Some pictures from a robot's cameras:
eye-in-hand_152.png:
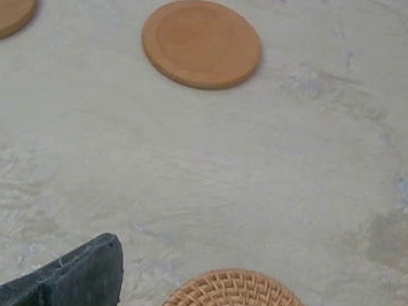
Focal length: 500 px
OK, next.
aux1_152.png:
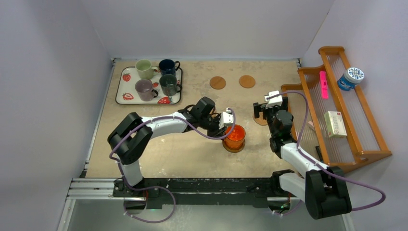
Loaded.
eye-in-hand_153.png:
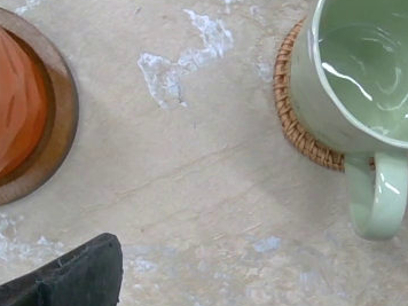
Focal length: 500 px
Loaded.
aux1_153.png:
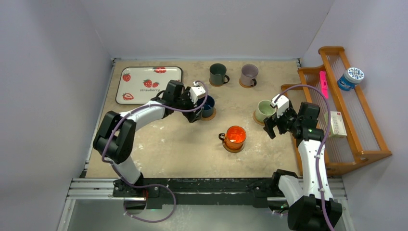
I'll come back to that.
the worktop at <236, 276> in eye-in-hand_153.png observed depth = 28.3 centimeters
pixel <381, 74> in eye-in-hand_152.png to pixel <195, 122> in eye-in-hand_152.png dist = 17.0 centimeters
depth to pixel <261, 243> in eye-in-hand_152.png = 30.6 centimeters
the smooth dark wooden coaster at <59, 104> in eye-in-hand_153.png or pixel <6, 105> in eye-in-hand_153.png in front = pixel <6, 105> in eye-in-hand_153.png
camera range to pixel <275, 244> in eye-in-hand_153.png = 28.4 centimeters
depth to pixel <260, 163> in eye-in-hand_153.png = 28.8 centimeters
